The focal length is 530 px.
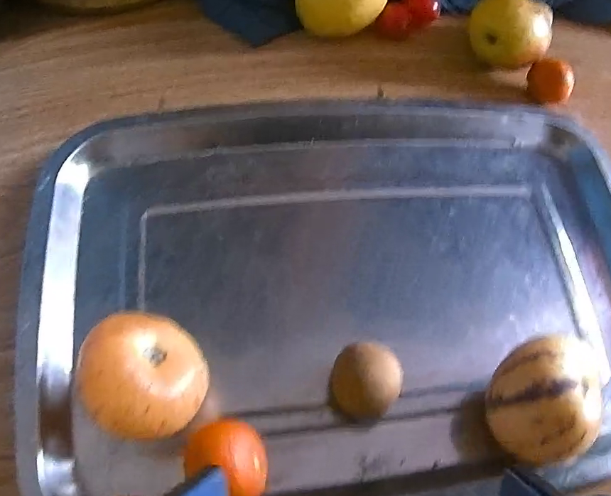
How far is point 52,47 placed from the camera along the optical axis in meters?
0.312

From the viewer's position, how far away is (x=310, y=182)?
25.4cm

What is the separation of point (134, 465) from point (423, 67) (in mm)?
269

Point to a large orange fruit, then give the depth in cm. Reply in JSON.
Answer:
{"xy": [143, 376], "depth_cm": 16.4}

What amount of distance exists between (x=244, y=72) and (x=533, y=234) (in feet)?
0.605

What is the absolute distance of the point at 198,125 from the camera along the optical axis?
25.5cm

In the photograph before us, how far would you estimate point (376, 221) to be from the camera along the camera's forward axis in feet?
0.805

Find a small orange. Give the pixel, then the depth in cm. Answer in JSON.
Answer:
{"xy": [551, 79], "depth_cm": 28.6}

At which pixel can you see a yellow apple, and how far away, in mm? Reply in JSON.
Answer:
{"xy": [510, 30], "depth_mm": 274}

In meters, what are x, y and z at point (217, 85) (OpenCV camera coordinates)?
(-0.052, -0.094, 0.291)

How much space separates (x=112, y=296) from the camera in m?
0.219

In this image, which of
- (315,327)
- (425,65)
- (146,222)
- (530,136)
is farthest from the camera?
(425,65)

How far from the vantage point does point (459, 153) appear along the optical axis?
0.888ft

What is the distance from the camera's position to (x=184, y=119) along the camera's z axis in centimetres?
25.4

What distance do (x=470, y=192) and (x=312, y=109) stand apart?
0.090 meters

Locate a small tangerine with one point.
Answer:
[228,462]

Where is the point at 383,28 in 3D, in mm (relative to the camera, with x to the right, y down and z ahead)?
(45, -141, 314)

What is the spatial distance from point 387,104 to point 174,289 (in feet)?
0.464

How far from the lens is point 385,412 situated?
19.9cm

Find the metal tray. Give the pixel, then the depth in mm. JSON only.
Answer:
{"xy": [331, 138], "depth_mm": 267}

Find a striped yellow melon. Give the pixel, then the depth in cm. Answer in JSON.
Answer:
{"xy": [544, 401], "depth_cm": 16.0}

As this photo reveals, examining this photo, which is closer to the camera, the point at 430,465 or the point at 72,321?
the point at 430,465

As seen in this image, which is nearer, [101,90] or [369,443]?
[369,443]
